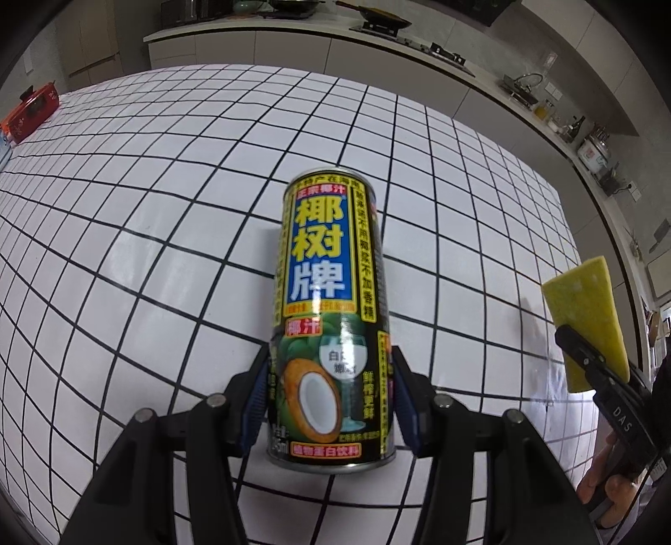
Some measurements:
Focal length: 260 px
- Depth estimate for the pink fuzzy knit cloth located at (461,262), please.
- I don't see the pink fuzzy knit cloth anywhere in the frame.
- Where in the image do you see a tall drink can, and how far from the camera (in centimeters)?
- (331,319), 9.2cm
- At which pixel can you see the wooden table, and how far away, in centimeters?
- I don't see any wooden table in this image.
